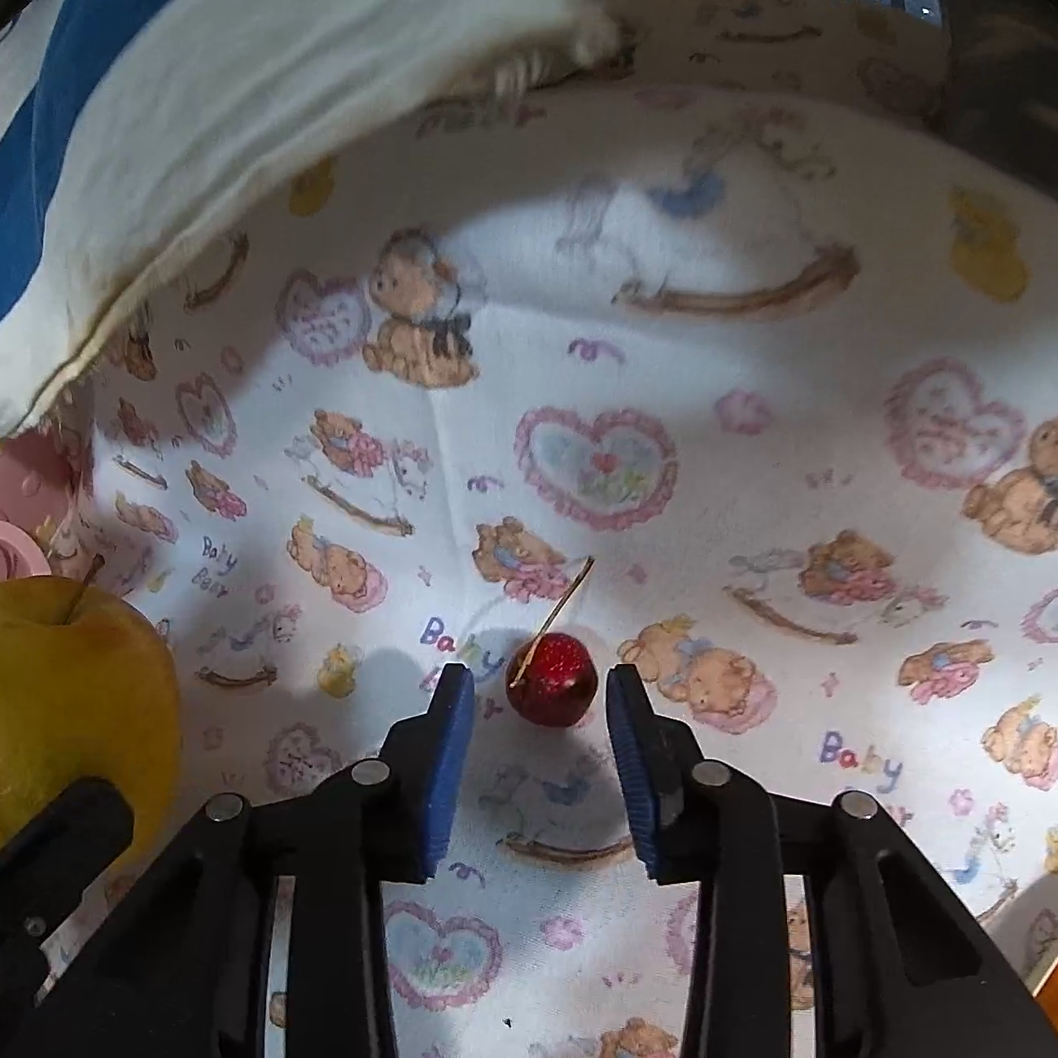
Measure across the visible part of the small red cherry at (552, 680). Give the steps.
Physical size ≈ 2.7 cm
Edge pixels: (531, 723), (574, 637)
Size in pixels = √((574 - 531)² + (723 - 637)²) = 96 px
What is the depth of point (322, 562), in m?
0.176
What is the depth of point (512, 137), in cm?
6.3
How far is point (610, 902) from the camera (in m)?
0.104
